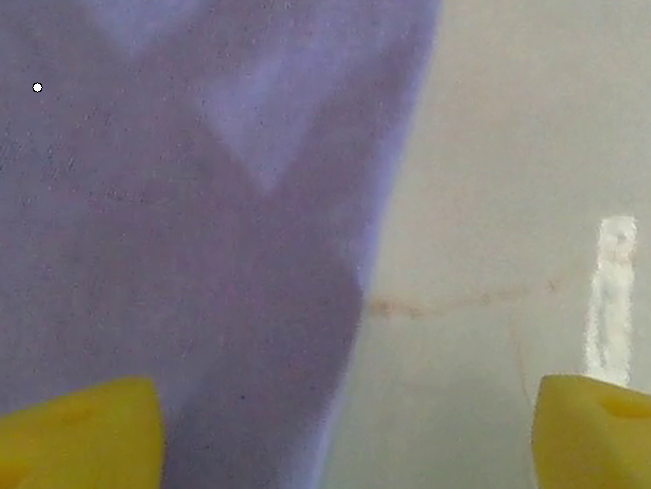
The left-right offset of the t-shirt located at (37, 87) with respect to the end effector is 5 cm left.
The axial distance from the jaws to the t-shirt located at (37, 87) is 5 cm.
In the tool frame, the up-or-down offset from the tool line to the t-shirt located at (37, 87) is 3 cm up.
